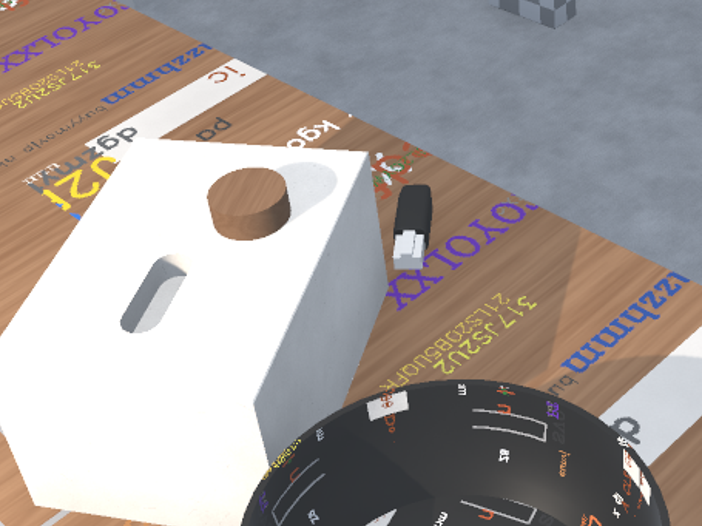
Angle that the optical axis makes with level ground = 39°
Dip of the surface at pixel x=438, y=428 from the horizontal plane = 78°
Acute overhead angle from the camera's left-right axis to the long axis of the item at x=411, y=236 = 83°
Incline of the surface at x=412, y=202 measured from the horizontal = 0°
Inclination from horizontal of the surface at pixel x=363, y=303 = 90°
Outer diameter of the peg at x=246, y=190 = 0.03 m
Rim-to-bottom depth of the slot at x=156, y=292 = 0.01 m
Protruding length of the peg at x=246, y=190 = 0.01 m
